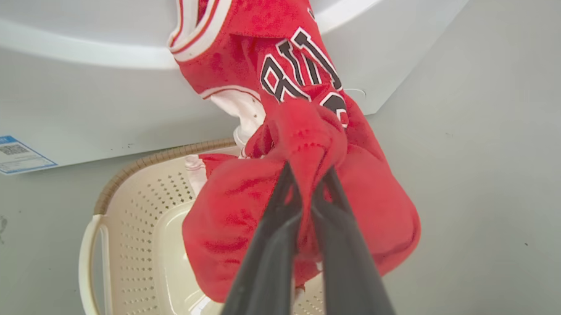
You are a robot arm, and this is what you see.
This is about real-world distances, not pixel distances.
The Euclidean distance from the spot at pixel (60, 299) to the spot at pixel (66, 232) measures 0.09 meters.
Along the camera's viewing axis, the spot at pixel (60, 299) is 0.45 meters out.
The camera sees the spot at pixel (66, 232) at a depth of 0.48 meters.
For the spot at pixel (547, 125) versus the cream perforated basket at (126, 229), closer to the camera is the cream perforated basket at (126, 229).
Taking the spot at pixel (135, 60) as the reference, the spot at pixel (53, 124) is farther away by 0.06 meters.
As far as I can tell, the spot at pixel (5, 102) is 0.33 meters from the camera.
